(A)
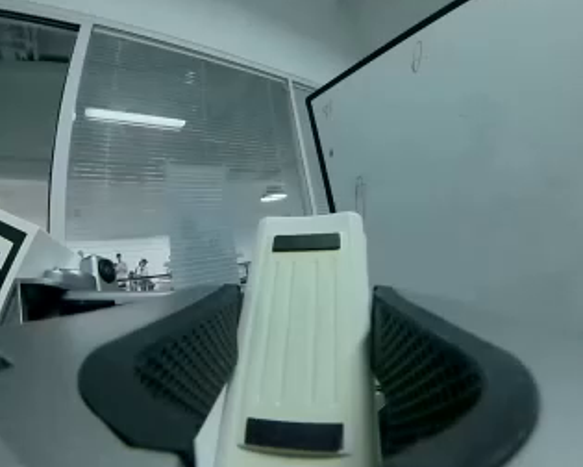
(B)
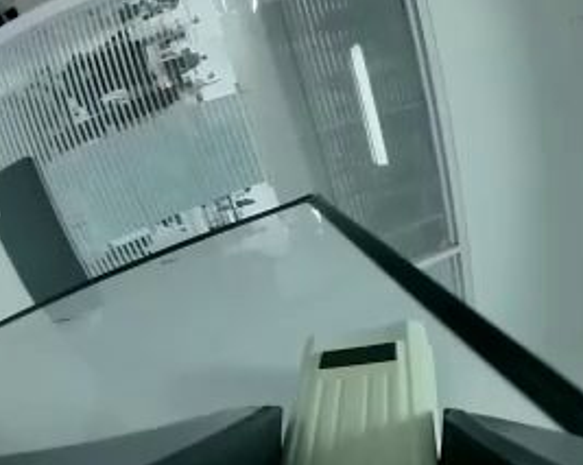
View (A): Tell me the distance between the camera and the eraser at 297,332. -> about 10.4 centimetres
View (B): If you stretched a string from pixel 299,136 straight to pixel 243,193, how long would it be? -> about 26.8 centimetres
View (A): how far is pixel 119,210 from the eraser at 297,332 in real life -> about 117.4 centimetres
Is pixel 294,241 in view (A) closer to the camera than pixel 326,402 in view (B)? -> no
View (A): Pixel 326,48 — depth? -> about 203.9 centimetres
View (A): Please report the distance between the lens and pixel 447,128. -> about 52.7 centimetres
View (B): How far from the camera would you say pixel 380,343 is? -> about 10.7 centimetres
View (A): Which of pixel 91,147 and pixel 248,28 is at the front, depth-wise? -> pixel 91,147
